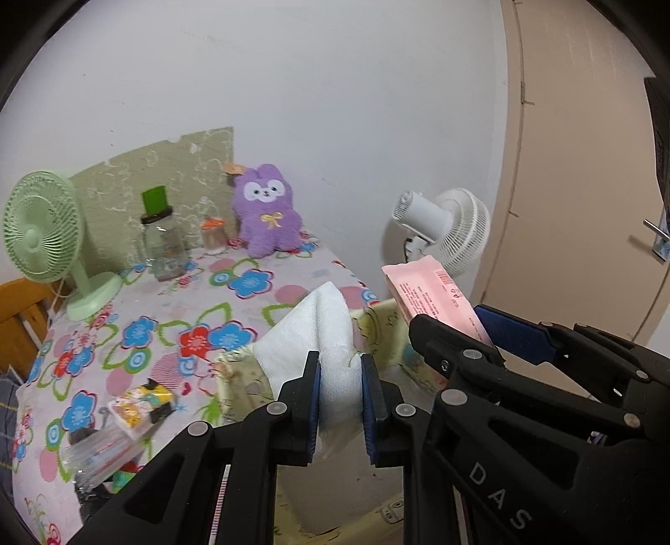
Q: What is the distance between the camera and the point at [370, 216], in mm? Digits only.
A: 762
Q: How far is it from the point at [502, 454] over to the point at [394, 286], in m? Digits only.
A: 0.118
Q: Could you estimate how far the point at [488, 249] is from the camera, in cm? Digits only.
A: 104.8
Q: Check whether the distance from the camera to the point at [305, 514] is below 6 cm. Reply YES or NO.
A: NO
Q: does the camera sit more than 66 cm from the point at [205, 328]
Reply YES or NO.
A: NO
